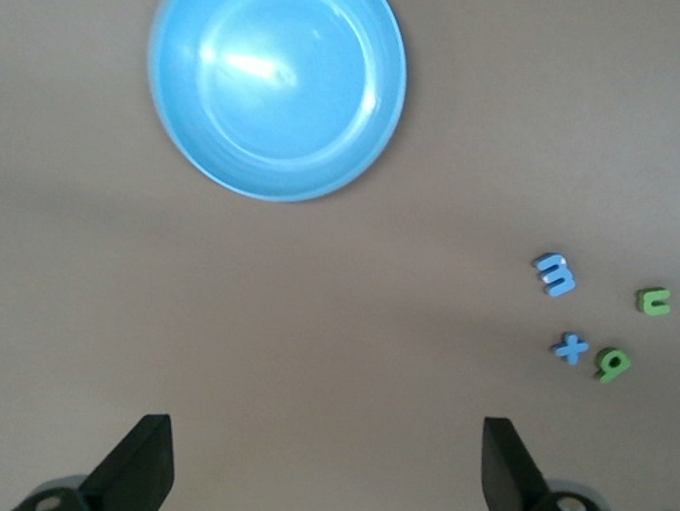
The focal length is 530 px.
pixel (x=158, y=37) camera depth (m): 0.405
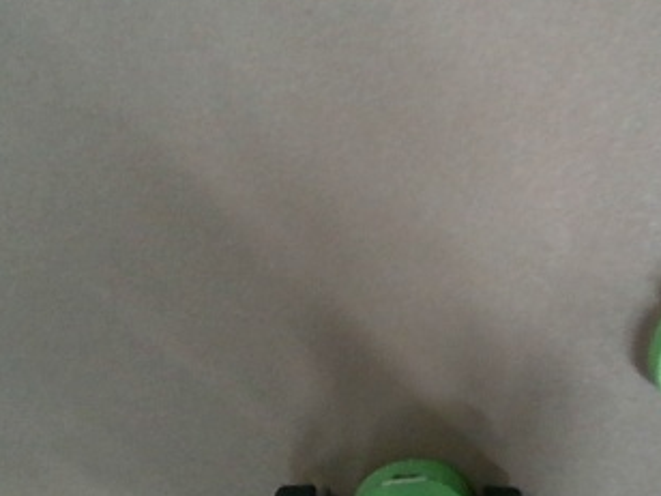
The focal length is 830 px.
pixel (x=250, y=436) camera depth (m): 0.159
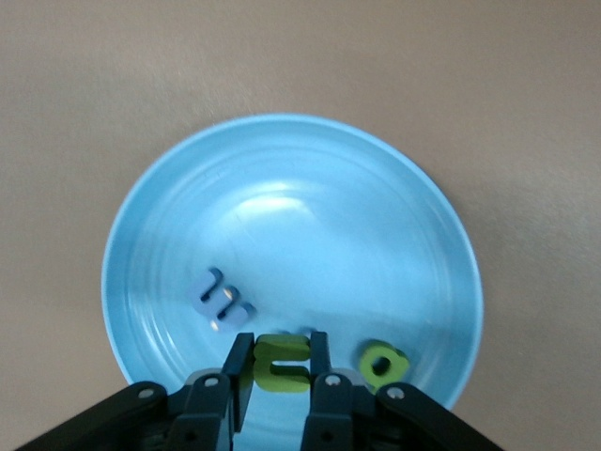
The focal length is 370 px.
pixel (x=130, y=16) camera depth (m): 0.197
